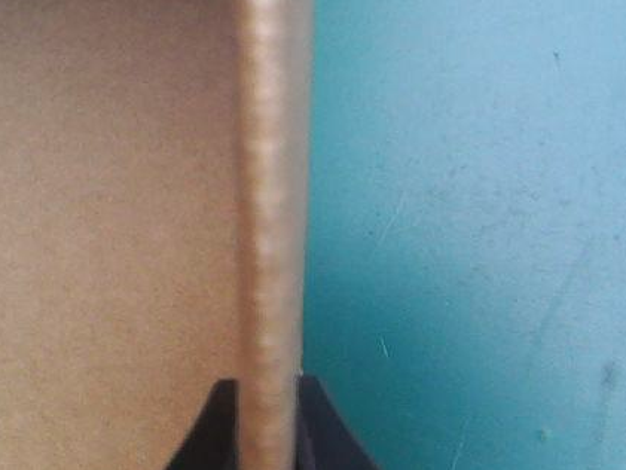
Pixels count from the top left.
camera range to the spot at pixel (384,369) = 13.8 inches.
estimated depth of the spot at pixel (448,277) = 13.8 inches.
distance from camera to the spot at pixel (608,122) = 13.6 inches.
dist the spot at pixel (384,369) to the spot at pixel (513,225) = 3.5 inches.
